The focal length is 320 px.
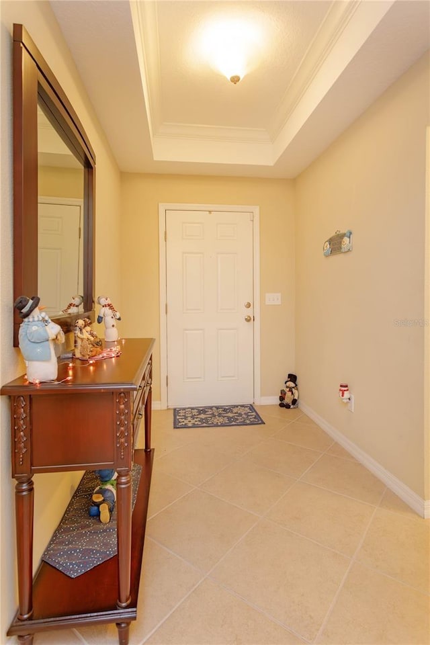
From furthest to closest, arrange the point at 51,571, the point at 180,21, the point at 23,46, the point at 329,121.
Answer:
the point at 329,121 → the point at 180,21 → the point at 51,571 → the point at 23,46

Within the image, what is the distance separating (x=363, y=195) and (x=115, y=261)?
210 centimetres

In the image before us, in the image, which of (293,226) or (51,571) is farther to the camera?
(293,226)

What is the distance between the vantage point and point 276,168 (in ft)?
10.2

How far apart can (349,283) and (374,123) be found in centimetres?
104

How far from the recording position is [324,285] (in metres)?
2.83

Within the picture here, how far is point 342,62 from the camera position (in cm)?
180

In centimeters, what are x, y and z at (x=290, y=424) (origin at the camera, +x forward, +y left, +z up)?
(296, -70, -94)

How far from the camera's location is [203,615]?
116cm

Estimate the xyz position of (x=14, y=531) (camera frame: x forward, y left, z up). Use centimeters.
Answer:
(105, 65, -68)

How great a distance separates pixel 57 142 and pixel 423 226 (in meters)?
1.80

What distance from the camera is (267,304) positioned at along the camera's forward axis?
3.48 metres

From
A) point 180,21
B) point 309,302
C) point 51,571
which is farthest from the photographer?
point 309,302

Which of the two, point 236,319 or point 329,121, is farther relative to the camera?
point 236,319

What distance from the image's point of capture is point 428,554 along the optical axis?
1.44 m

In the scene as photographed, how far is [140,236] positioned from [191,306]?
88 cm

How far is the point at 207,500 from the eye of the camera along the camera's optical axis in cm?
184

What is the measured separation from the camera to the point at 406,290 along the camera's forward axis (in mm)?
1815

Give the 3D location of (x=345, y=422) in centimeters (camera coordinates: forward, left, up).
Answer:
(249, -101, -78)

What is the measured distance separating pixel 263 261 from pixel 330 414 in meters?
1.68

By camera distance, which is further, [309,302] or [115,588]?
[309,302]

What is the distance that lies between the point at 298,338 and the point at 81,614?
285cm

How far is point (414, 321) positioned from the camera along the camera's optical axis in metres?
1.75
